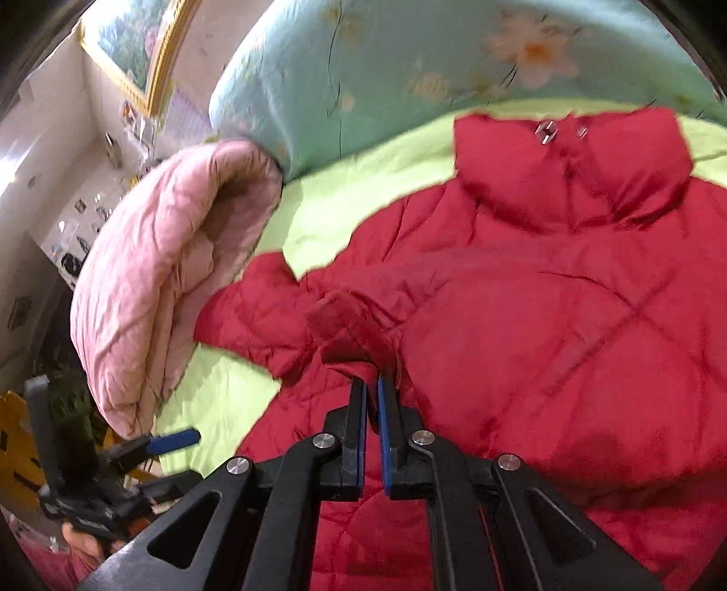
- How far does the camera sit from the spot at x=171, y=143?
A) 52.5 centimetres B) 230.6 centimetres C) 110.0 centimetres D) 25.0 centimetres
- C) 110.0 centimetres
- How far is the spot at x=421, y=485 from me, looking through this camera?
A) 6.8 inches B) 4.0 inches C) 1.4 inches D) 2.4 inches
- D) 2.4 inches
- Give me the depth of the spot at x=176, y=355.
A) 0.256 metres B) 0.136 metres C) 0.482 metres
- C) 0.482 metres
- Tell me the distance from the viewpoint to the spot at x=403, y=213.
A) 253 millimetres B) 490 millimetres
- A) 253 millimetres
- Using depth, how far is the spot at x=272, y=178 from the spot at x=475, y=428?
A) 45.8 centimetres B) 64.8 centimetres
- B) 64.8 centimetres
